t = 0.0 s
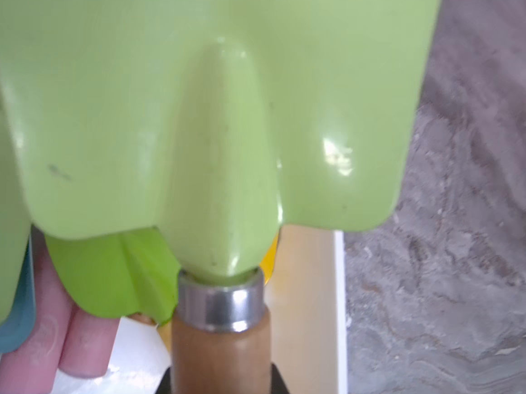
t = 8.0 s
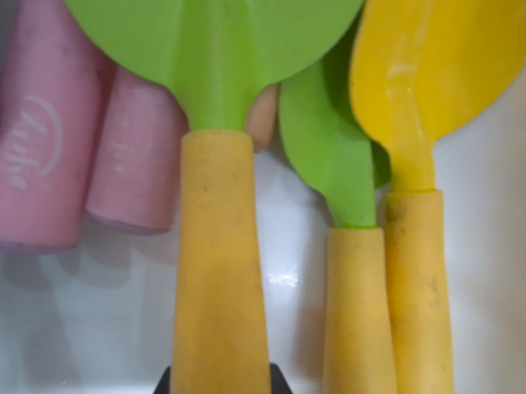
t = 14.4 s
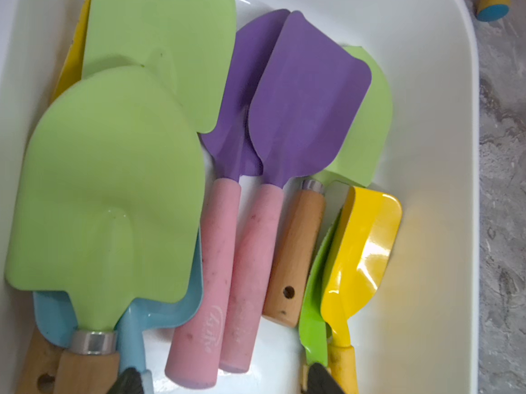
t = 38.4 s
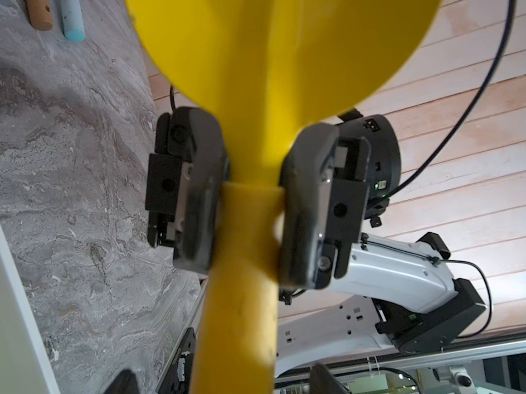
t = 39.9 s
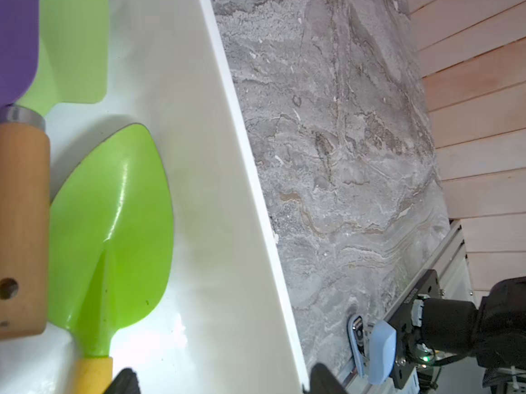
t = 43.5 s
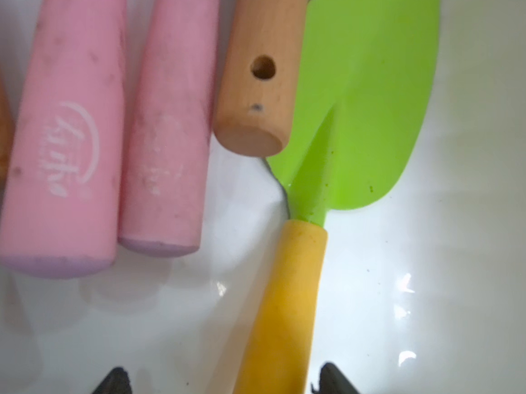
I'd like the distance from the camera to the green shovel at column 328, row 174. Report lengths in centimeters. 12.4 cm
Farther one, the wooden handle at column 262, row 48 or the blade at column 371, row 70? The blade
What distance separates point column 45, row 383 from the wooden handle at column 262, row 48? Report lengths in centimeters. 12.6 cm
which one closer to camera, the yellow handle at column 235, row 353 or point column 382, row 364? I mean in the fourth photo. The yellow handle at column 235, row 353
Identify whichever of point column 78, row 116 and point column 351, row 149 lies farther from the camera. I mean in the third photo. Point column 351, row 149
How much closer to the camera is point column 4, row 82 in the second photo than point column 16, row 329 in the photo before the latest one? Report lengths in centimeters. 3.0 cm
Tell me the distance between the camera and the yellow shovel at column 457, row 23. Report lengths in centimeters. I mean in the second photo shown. 9.9 cm
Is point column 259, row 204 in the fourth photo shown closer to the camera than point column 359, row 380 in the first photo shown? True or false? True
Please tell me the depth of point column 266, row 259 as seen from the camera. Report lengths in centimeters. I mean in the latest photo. 12.6 cm
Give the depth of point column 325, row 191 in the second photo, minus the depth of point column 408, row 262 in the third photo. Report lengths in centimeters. -11.9 cm
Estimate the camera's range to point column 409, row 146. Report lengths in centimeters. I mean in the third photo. 23.2 cm
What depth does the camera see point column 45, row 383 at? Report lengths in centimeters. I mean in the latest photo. 9.6 cm
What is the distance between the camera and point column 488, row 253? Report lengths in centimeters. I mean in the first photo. 43.3 cm
